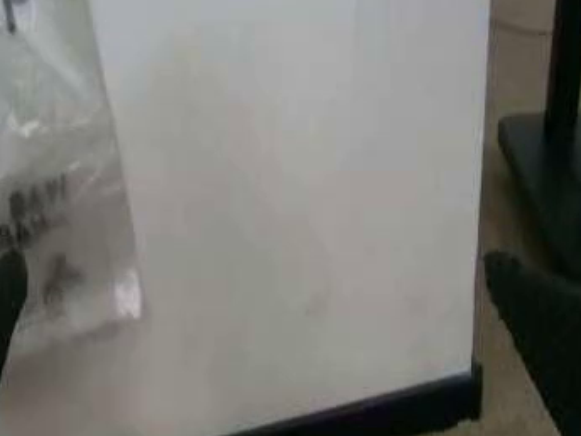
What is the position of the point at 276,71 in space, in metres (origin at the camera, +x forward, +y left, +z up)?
(0.511, 0.015, 0.100)

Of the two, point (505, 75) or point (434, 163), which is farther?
point (505, 75)

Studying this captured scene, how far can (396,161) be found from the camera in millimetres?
569

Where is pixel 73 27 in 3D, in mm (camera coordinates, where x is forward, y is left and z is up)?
(447, 184, 122)

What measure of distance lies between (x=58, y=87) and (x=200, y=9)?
0.437 ft

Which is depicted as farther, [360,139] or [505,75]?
[505,75]

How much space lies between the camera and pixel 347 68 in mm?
528

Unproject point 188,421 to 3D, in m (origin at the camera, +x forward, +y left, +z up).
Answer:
(0.594, 0.114, -0.170)

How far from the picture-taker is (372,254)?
1.940 feet

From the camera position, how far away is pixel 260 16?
493 millimetres

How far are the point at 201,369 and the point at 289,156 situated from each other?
195 millimetres

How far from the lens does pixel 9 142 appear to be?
43.4cm

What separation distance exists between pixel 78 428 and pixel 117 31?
0.32m

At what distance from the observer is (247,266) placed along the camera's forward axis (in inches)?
22.02

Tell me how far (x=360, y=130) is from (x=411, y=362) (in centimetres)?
22.0

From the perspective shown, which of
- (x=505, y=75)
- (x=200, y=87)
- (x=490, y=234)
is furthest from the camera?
(x=505, y=75)

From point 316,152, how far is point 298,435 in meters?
0.25

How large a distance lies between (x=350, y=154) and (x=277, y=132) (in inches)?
2.97

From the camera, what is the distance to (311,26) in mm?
508

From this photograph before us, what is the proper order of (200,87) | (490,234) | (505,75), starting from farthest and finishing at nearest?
1. (505,75)
2. (490,234)
3. (200,87)

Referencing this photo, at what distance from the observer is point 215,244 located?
1.783 ft

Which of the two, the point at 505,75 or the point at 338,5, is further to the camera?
the point at 505,75

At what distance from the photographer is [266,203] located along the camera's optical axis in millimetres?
545
